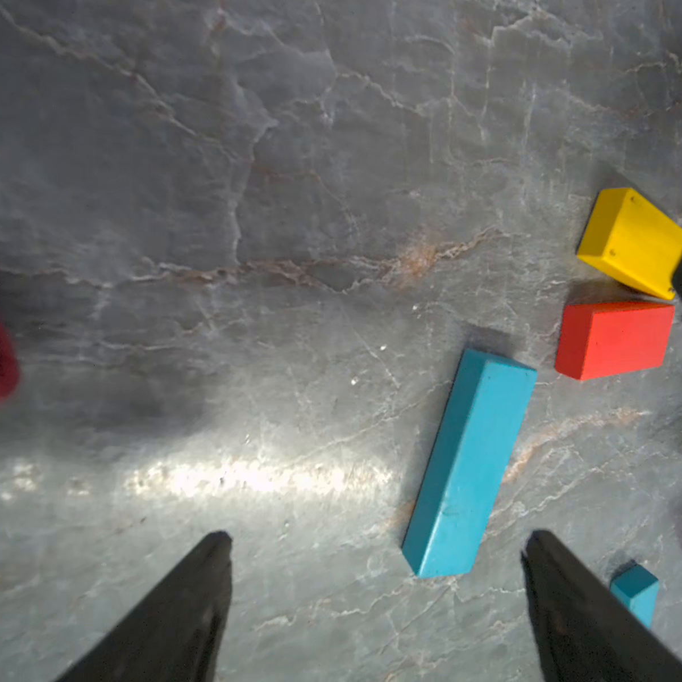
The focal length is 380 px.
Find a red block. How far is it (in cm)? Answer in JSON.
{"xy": [614, 337], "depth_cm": 17.1}
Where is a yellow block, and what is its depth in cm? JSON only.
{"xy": [633, 242], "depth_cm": 16.3}
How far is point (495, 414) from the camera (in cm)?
15.2
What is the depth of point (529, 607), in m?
0.09
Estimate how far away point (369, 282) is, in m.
0.13
